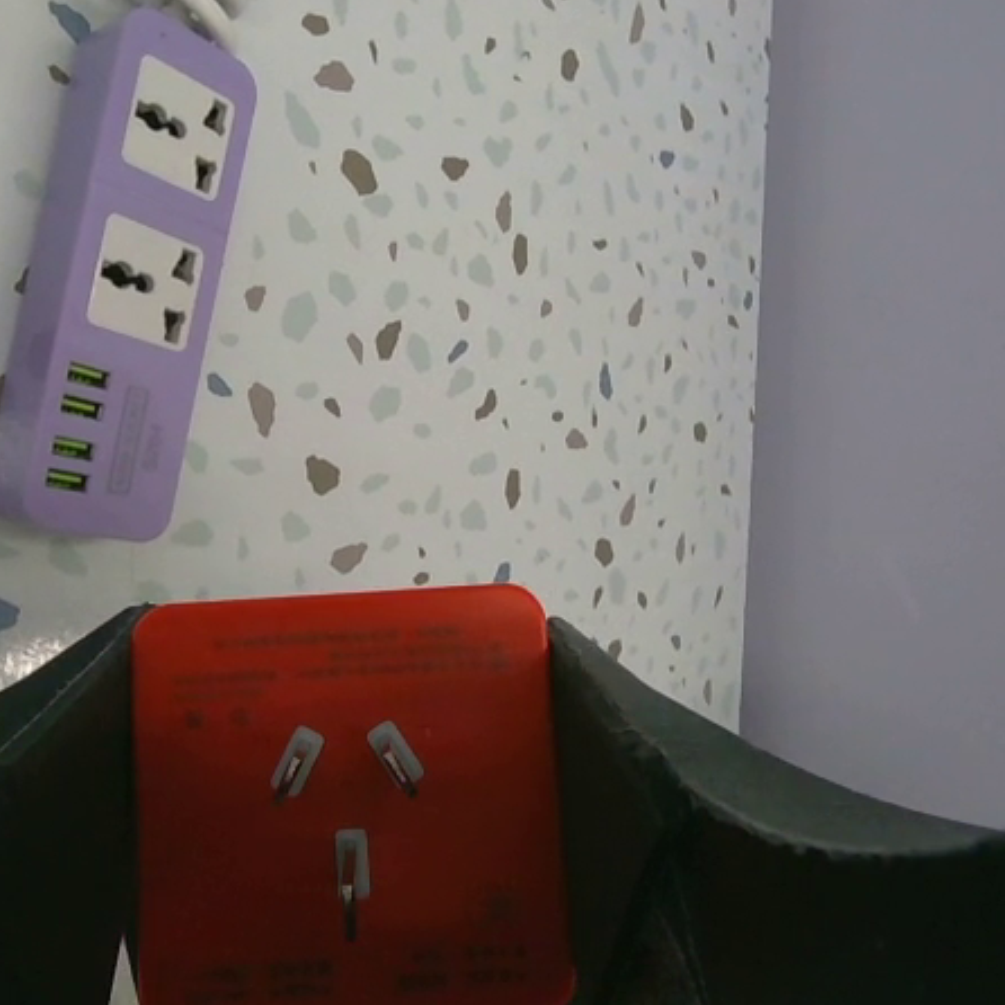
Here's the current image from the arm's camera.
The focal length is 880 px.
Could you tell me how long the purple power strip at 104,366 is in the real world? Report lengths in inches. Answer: 6.2 in.
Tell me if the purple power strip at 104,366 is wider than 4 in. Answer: No.
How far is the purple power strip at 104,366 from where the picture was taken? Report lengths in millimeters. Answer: 260 mm.
